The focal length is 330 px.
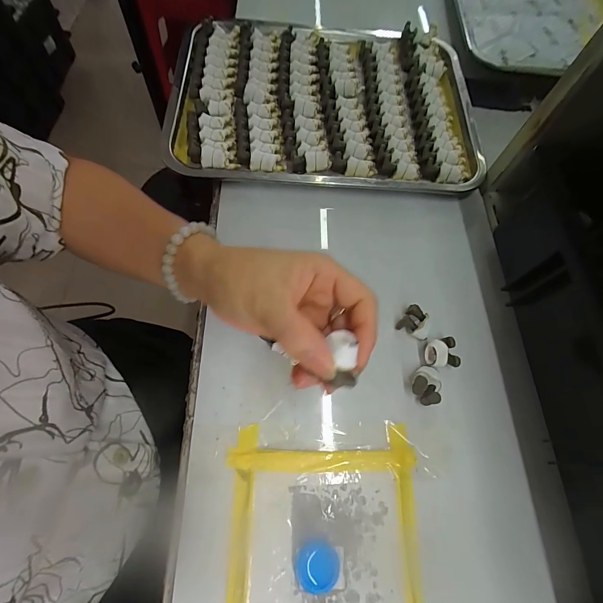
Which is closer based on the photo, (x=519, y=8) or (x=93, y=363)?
(x=93, y=363)

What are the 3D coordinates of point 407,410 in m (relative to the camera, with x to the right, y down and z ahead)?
(0.089, 0.091, 0.277)

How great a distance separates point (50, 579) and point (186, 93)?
18.26 inches

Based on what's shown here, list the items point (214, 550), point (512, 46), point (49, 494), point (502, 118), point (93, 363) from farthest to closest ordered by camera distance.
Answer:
point (512, 46)
point (502, 118)
point (93, 363)
point (214, 550)
point (49, 494)

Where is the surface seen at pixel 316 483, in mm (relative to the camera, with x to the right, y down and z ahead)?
(11, 137, 247)

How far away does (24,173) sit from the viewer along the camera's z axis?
0.773 ft

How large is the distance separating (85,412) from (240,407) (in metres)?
0.110

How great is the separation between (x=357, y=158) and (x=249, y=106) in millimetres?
137

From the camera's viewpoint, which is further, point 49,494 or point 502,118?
point 502,118

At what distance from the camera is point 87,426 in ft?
0.752

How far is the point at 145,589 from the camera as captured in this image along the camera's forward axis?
0.401 metres

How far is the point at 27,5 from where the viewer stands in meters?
1.556

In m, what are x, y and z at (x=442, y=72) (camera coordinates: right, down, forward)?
(0.182, -0.296, 0.426)

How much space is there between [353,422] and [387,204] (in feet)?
0.741

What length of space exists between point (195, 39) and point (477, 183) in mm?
387

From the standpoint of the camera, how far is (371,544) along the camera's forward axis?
0.235 meters

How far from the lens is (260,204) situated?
0.362m

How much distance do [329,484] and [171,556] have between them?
0.120 metres

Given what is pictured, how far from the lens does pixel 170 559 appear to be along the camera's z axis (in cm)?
22.9

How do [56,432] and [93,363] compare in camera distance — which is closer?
[56,432]

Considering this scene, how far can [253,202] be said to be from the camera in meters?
0.360

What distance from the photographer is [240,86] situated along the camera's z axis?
382 millimetres

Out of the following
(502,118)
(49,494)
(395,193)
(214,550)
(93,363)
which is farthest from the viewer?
(502,118)
